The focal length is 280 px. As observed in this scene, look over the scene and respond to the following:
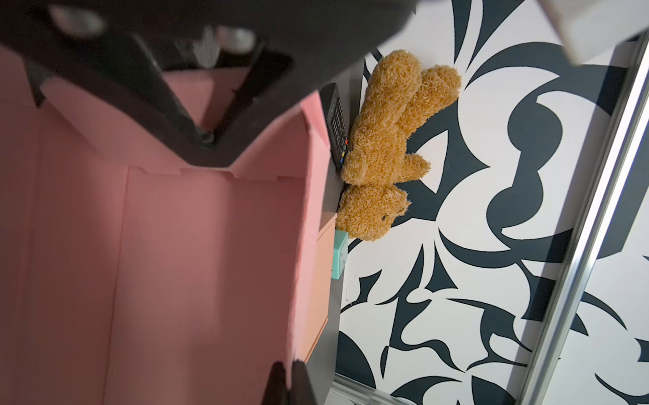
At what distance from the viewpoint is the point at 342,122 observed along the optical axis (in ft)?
1.34

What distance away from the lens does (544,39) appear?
528 mm

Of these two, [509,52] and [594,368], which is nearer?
[509,52]

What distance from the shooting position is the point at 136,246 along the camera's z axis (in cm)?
13.8

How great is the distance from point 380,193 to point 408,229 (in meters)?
0.19

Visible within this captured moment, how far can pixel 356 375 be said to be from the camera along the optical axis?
0.80 meters

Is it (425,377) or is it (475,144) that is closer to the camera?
(475,144)

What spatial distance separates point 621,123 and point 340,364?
0.75m

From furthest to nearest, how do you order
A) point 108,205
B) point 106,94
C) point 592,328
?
point 592,328 → point 108,205 → point 106,94

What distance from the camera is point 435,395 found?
0.75 meters

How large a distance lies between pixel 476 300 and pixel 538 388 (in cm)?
19.5

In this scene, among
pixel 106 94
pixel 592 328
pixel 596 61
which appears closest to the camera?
pixel 106 94

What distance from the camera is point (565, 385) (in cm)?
63.9

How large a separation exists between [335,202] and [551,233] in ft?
1.36

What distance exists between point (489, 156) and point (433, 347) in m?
0.44

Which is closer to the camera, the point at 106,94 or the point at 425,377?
the point at 106,94

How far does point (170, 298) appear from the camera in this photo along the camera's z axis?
13.2 centimetres

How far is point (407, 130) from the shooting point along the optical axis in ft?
1.74

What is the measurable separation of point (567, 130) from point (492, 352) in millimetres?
450

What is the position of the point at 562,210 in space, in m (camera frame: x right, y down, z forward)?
(0.428, 0.015, 0.580)

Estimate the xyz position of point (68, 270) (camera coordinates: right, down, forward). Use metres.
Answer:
(-0.118, 0.030, 0.116)

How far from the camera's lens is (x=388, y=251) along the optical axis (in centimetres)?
69.3

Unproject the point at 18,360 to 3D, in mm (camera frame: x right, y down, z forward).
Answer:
(-125, 60, 98)
